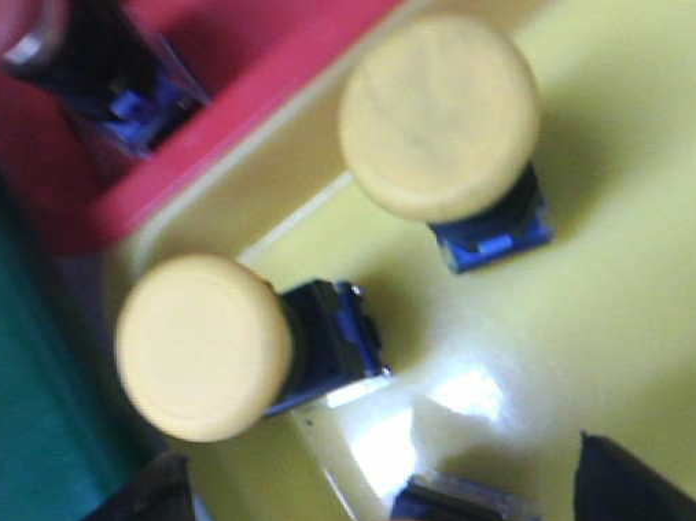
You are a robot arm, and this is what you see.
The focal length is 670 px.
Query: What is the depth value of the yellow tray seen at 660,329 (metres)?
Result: approx. 0.187 m
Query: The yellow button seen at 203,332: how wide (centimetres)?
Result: approx. 3.8 cm
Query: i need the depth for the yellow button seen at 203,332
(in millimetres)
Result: approx. 138 mm
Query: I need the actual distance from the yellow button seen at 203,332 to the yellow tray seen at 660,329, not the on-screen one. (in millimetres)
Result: approx. 123 mm
